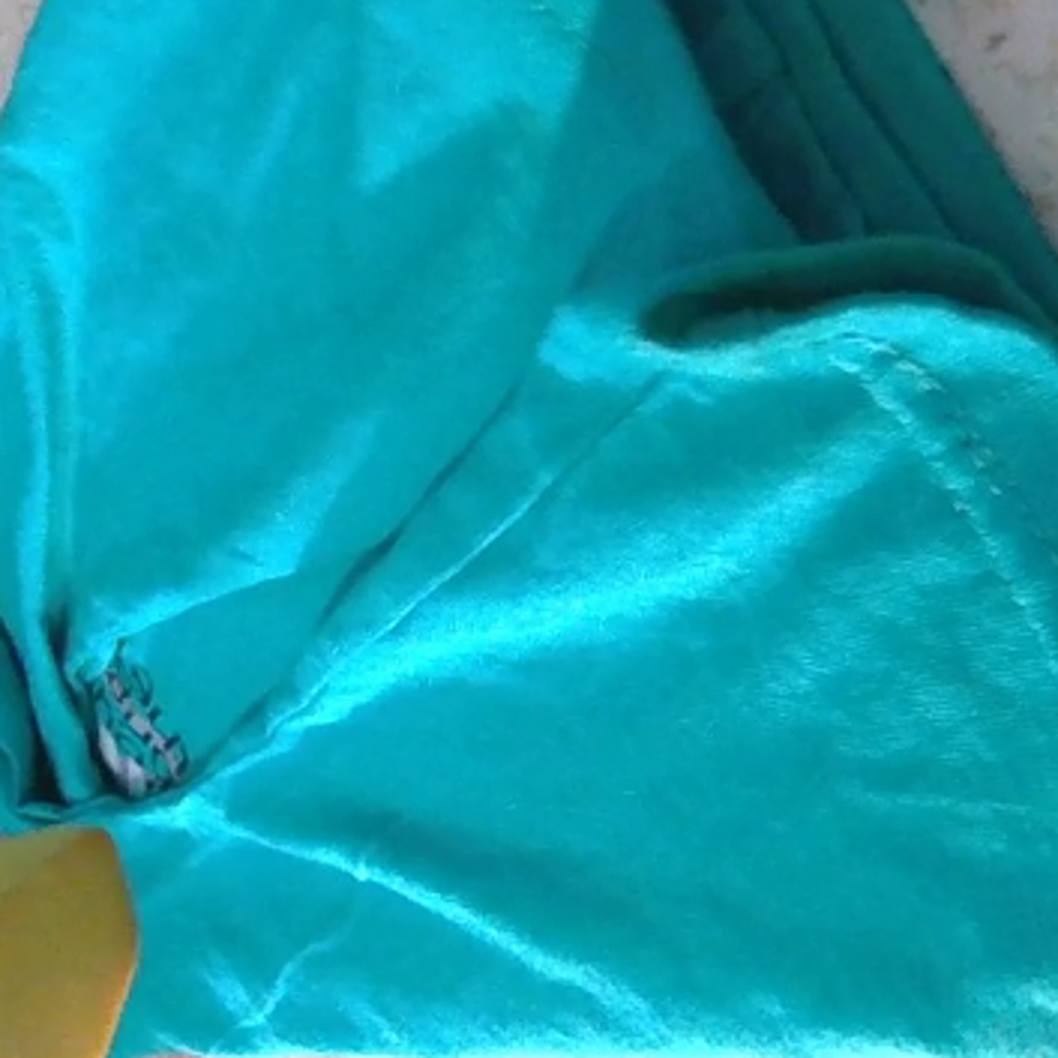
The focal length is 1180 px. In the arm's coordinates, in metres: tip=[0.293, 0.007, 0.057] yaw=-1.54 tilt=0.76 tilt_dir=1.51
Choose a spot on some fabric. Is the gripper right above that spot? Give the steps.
Fabric: pixel (591, 558)
Spot straight below the gripper: (953, 661)
Gap right in the picture: about -0.051 m
Gap up in the picture: about -0.004 m
Picture right, in the arm's axes = (cos(yaw), sin(yaw)) = (cos(-1.54), sin(-1.54)) = (0.031, -1.000)
Picture up, in the arm's axes = (-sin(yaw), cos(yaw)) = (1.000, 0.031)
Move = gap right * picture right + gap up * picture up = -0.051 * (0.031, -1.000) + (-0.004) * (1.000, 0.031) = (-0.006, 0.051) m
New position = tip + move = (0.293, 0.007) + (-0.006, 0.051) = (0.287, 0.058) m
Distance to move = sqrt((-0.006)^2 + 0.051^2) = 0.051 m
Lined up (within 0.02 m)? 0.051 >= 0.02, so no
